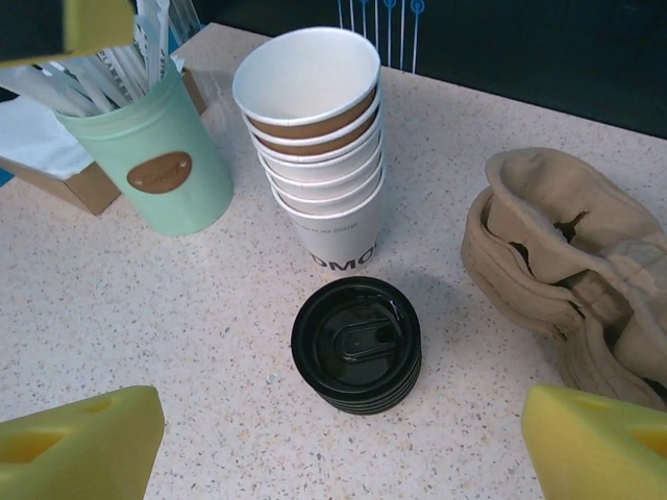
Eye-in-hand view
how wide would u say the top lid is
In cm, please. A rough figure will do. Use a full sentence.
The estimated width of the top lid is 9cm.
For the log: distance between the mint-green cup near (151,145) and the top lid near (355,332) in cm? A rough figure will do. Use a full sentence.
The actual distance between the mint-green cup near (151,145) and the top lid near (355,332) is close to 23cm.
